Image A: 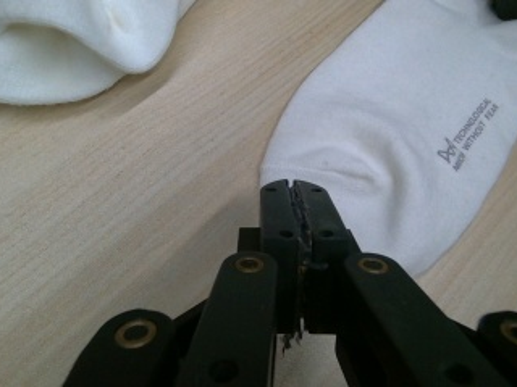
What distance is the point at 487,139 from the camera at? Maybe 5.6 inches.
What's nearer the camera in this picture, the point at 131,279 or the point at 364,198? The closer one is the point at 131,279.
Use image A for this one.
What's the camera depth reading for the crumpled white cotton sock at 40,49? 4.4 inches or so.
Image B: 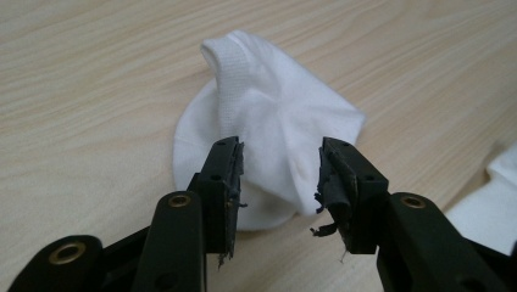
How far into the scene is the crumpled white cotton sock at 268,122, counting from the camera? Its depth is about 4.5 inches.
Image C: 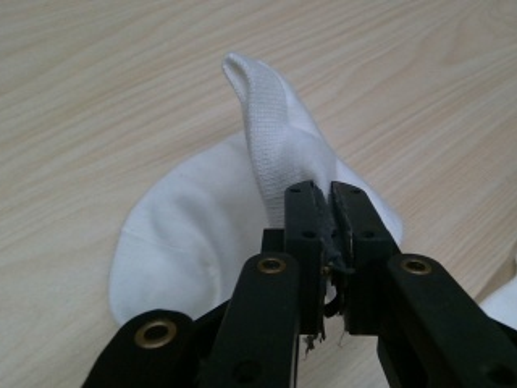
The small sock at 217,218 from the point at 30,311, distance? My estimate is 3.1 inches.
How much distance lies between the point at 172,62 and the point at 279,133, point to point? The distance is about 4.5 inches.
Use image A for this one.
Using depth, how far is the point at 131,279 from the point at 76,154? That's roughly 1.7 inches.
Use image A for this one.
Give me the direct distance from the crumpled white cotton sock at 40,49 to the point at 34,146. Approximately 1.2 inches.
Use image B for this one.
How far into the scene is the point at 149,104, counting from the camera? It's roughly 5.7 inches from the lens.
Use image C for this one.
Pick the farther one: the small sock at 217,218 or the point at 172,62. The point at 172,62 is more distant.
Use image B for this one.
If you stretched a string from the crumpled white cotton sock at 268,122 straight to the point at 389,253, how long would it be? I get 2.7 inches.
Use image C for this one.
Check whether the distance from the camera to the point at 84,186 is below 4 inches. Nope.
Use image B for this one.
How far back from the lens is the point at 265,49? It's 5.4 inches away.
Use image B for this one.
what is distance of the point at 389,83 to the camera Somewhere near 7.1 inches.
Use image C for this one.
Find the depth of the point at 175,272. The camera is 5.9 inches from the point at 175,272.
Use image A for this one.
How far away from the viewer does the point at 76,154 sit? That's 4.3 inches.
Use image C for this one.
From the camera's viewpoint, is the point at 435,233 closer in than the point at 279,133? Nope.
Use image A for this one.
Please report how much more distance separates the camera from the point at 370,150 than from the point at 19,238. Looks like 1.3 inches.
